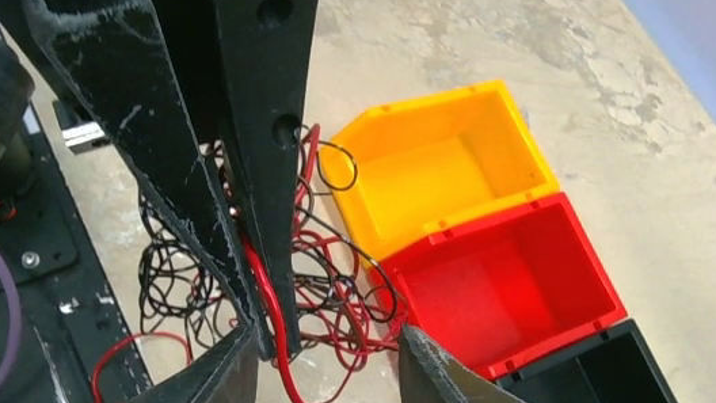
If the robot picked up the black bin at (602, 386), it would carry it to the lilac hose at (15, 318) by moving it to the left in the frame.
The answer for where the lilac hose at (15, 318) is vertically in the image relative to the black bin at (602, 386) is up.
